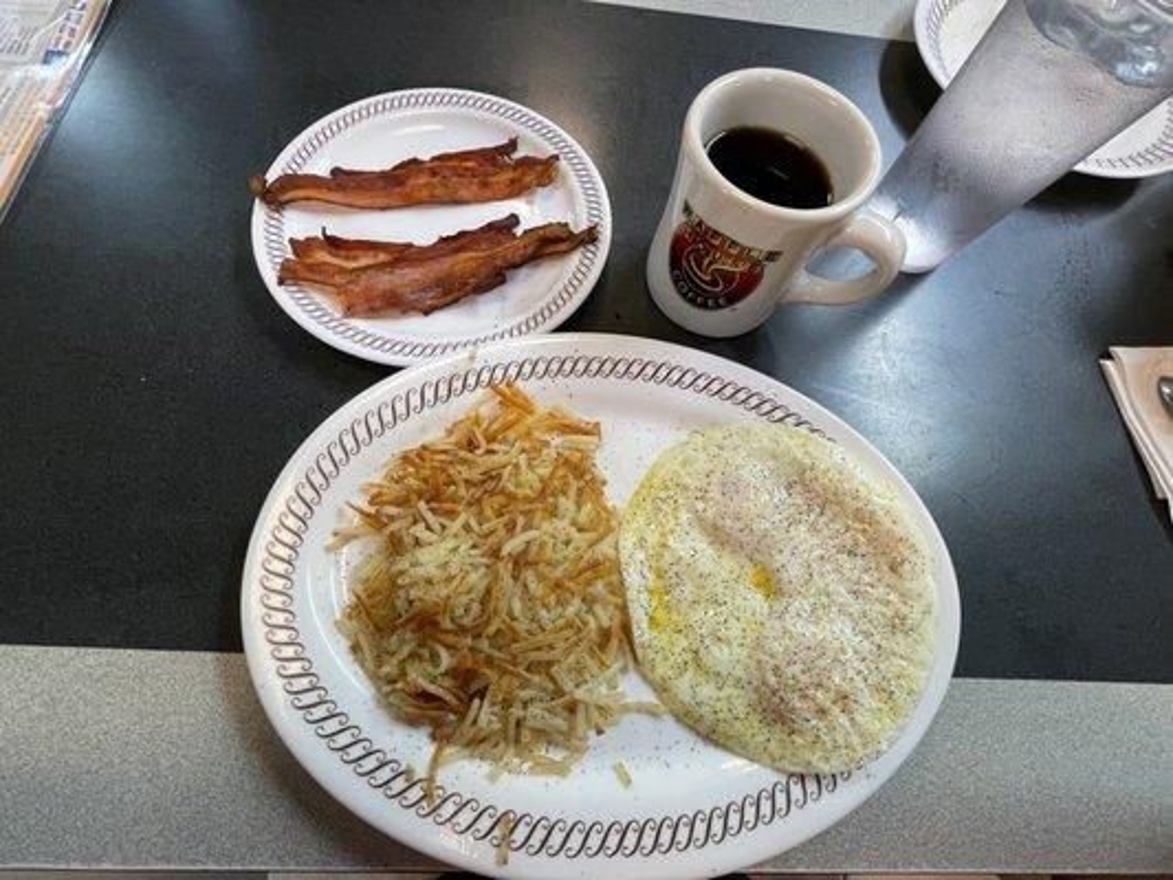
The white coffee mug width? [cm] No need to be exact. Number only.
10
Tell me the actual length of the crispy shredded potato. [cm] No need to be exact. Number only.
14
Compared to 20cm, is the crispy shredded potato wider?
No.
How long would the cooked bacon at <436, 271> be if I held it up to a ruler? [cm] No need to be exact. Number only.
14
The white coffee mug at <753, 234> from the cooked bacon at <436, 271>, distance? [cm] No need to be exact. Number only.
14
